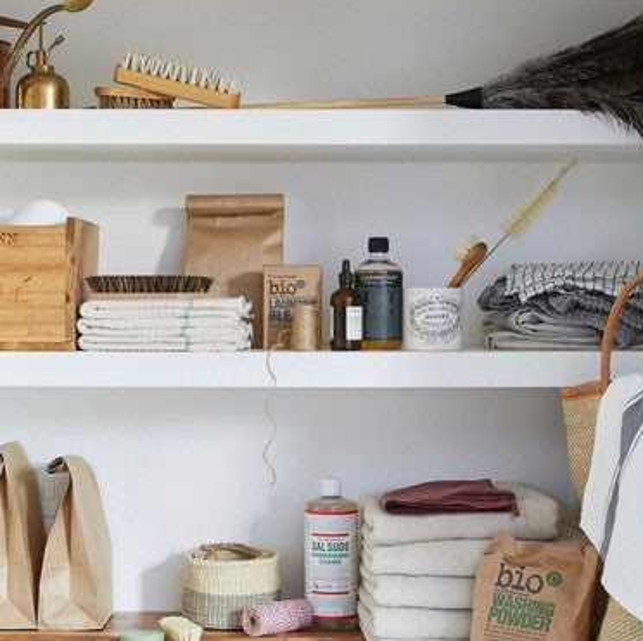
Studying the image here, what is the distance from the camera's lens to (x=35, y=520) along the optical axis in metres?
2.40

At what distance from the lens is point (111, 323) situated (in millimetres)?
2208

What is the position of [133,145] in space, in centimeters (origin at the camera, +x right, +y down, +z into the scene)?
(-31, -28, 219)

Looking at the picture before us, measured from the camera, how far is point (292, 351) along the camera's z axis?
2.21 m

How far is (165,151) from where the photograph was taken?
227cm

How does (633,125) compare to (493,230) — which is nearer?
(633,125)

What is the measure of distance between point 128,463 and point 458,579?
27.3 inches

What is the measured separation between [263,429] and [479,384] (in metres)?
0.50

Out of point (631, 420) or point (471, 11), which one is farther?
point (471, 11)

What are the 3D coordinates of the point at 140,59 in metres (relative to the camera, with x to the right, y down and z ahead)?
(-0.30, -0.43, 2.21)

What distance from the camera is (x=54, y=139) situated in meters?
2.16

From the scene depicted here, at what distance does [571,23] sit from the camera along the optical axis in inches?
97.9

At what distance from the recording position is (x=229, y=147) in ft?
7.24

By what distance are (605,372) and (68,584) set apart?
0.98 meters

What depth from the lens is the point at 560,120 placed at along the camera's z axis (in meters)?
2.15

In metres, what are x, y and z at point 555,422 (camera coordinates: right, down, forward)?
(0.44, 0.19, 2.50)

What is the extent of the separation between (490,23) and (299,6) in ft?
1.16

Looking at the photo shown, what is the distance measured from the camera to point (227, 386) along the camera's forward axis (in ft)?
7.11

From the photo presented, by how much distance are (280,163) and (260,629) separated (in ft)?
2.78

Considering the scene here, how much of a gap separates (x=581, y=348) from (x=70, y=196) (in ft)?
3.21

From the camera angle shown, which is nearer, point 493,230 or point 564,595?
point 564,595
